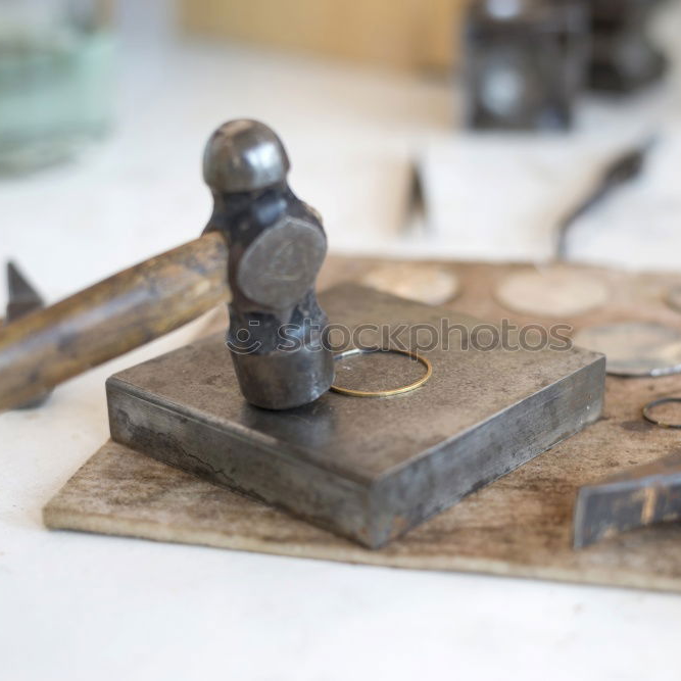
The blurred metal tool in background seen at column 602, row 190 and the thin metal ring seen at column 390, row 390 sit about 27.4 centimeters from each other.
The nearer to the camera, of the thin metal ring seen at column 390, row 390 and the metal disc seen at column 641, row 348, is the thin metal ring.
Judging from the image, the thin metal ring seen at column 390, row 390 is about 2.9 centimeters long.
